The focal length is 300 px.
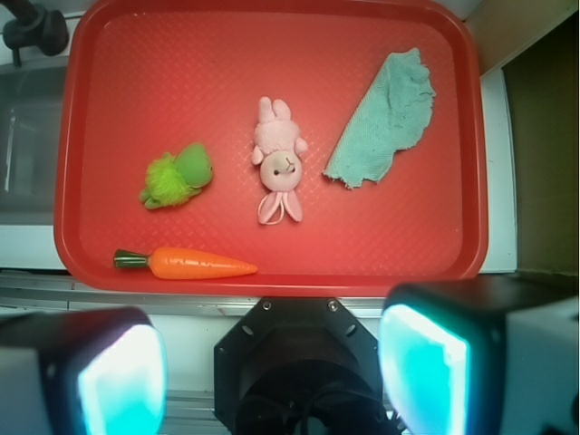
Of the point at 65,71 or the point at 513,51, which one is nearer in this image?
the point at 513,51

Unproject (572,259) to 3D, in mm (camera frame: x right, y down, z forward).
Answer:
(265, 34, 239)

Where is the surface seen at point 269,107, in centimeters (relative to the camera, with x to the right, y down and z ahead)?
(-0.5, -9.8, 25.4)

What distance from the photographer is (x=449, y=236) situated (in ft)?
0.946

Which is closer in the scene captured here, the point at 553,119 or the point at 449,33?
the point at 553,119

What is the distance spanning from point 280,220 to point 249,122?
10.1 cm

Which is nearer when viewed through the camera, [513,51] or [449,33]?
[513,51]

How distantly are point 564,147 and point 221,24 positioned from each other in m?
0.350

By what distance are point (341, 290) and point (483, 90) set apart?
269mm

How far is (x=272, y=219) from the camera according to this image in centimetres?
27.6

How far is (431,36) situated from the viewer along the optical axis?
300 millimetres

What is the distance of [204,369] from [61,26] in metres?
0.374

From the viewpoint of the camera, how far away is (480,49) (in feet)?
0.945

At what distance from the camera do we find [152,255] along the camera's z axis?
0.837 ft

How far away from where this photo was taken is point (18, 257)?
11.02 inches

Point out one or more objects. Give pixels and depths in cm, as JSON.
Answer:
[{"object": "soft pink plush bunny", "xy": [278, 159], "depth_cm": 25.1}, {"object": "broad red plastic tray", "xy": [273, 37], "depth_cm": 29.7}, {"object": "green animal", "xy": [177, 177], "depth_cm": 25.3}, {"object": "glossy orange plastic carrot", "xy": [195, 263], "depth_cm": 25.6}, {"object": "crumpled teal cloth", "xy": [385, 119], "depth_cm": 28.0}]

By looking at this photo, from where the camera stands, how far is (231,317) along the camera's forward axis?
279 millimetres

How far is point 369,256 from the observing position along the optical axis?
0.285 metres
